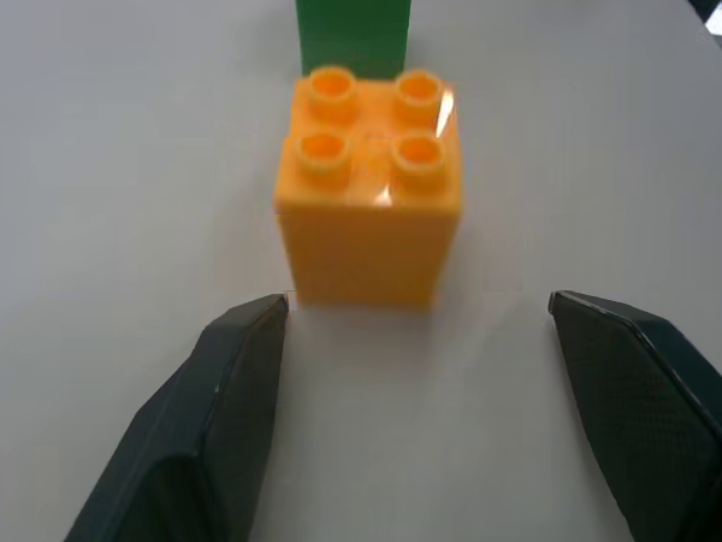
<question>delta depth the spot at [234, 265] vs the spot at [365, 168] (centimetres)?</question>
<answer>2.6 cm farther.</answer>
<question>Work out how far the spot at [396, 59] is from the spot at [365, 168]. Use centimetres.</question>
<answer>Roughly 6.6 cm in a straight line.</answer>
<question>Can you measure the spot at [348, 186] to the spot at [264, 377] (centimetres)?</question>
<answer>roughly 3.5 cm</answer>
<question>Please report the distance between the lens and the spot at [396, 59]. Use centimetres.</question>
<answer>The spot at [396, 59] sits about 13.1 cm away.</answer>
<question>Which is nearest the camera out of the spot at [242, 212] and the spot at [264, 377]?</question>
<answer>The spot at [264, 377] sits closer.</answer>
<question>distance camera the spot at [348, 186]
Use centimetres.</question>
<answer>That's 7.7 cm.</answer>
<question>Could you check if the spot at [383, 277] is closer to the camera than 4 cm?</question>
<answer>No.</answer>
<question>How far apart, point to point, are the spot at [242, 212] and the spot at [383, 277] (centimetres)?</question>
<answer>They're about 4.3 cm apart.</answer>
